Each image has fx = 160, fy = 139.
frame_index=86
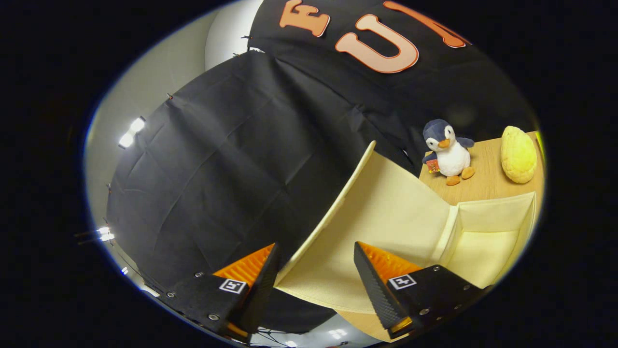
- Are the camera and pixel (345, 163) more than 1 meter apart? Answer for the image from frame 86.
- No.
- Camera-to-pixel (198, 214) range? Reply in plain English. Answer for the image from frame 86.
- Pixel (198, 214) has a depth from the camera of 0.554 meters.
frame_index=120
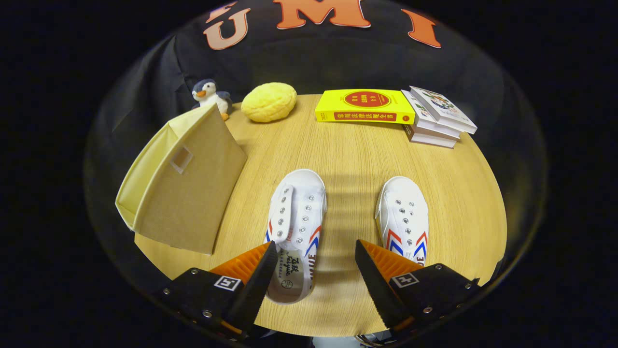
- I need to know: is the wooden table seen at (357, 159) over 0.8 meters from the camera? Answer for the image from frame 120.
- No.
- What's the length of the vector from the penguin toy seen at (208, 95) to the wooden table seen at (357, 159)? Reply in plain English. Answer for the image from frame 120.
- The 3D distance between the penguin toy seen at (208, 95) and the wooden table seen at (357, 159) comes to 0.545 meters.
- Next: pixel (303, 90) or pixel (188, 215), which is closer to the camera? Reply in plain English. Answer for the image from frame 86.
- Between pixel (303, 90) and pixel (188, 215), the lens is nearest to pixel (188, 215).
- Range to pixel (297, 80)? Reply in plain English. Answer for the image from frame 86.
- The camera sees pixel (297, 80) at a depth of 0.707 meters.
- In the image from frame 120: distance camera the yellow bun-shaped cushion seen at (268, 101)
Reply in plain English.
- The distance between the lens and the yellow bun-shaped cushion seen at (268, 101) is 0.363 meters.
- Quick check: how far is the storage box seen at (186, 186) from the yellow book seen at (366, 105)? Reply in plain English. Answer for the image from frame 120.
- Measured point to point, the storage box seen at (186, 186) and the yellow book seen at (366, 105) are 0.434 meters apart.
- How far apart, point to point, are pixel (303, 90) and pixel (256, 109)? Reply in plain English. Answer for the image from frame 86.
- The distance of pixel (303, 90) from pixel (256, 109) is about 0.282 meters.
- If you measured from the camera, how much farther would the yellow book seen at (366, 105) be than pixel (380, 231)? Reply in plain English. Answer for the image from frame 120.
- The depth gap between pixel (380, 231) and the farther yellow book seen at (366, 105) is 0.154 meters.
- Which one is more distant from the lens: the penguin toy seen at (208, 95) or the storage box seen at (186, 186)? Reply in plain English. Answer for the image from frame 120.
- Of the two, the penguin toy seen at (208, 95) and the storage box seen at (186, 186), the farther is the penguin toy.
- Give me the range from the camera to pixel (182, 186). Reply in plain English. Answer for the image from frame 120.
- From the lens, pixel (182, 186) is about 0.165 meters away.
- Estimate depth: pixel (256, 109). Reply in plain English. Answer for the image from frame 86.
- The range from the camera to pixel (256, 109) is 0.671 meters.
